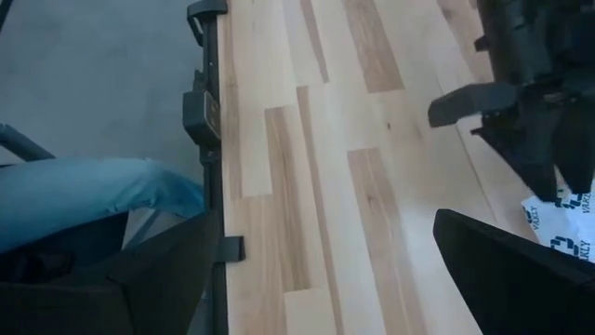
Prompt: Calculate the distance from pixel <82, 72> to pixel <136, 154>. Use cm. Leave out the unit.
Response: 65.2

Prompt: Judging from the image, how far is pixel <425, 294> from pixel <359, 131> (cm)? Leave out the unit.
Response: 18.5

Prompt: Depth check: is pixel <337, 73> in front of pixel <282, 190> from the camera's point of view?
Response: Nope.

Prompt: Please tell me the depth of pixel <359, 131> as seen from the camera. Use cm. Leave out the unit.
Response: 35.7

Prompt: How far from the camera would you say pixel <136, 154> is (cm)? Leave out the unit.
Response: 130.7

